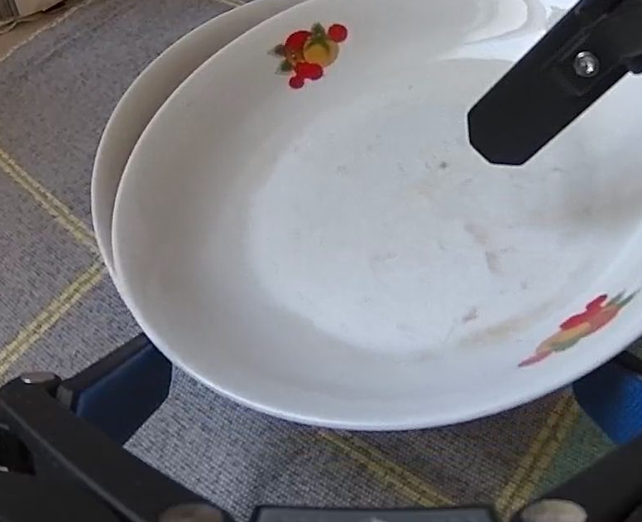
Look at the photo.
Can you tell me whether the spot at 200,49 or the spot at 304,267 is closer to the camera?
Answer: spot at 304,267
Can you tell me whether the spot at 382,67 or the spot at 524,280 is closer to the camera?
Answer: spot at 524,280
Can you tell me whether the spot at 256,499 or the spot at 308,10 is closer to the camera?
Answer: spot at 256,499
